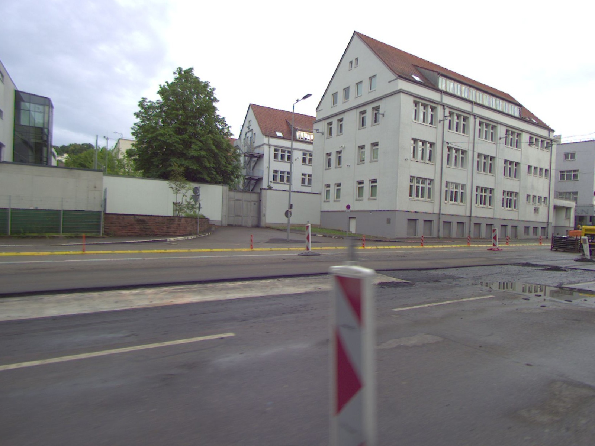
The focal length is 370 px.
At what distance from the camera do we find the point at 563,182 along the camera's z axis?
69254 mm

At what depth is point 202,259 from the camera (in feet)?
37.9

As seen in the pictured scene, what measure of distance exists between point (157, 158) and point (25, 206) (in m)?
14.8

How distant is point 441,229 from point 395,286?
34831 mm

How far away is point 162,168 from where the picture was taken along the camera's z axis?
37.8 m

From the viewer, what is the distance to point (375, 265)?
11780 millimetres

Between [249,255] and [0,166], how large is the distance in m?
21.8

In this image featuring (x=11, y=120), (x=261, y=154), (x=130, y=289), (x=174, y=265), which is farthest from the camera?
(x=261, y=154)

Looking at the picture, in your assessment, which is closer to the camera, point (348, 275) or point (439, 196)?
point (348, 275)

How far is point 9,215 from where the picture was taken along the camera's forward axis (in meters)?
20.6

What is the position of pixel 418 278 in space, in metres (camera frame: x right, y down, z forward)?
(3.24, 1.42, 9.90)

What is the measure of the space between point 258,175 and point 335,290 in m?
55.9

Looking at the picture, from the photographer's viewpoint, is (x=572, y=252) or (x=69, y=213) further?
(x=69, y=213)

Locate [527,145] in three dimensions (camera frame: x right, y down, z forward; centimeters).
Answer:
(3093, -998, 5000)

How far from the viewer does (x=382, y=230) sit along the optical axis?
123ft

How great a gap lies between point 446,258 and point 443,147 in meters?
28.9

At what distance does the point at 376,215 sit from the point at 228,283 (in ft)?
103

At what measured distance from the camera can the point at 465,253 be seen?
17.5m

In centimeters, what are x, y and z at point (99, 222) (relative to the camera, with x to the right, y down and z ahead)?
(-1254, -5, 2285)

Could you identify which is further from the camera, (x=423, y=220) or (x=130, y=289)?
(x=423, y=220)

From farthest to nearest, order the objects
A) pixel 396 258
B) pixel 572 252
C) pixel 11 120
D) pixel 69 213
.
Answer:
pixel 11 120
pixel 69 213
pixel 572 252
pixel 396 258

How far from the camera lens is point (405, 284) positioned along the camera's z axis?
8746mm

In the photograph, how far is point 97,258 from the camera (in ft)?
36.9
